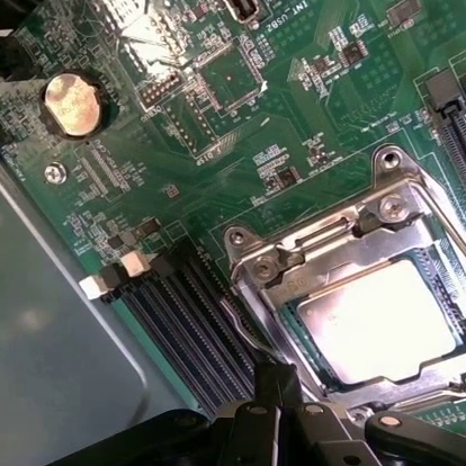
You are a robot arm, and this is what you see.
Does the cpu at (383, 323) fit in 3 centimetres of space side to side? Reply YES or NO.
NO
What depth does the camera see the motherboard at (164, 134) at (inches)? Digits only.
5.8
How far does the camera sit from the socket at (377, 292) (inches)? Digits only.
5.6
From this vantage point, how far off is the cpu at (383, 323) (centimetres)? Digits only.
14.8
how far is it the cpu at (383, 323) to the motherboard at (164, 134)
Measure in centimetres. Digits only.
9.6
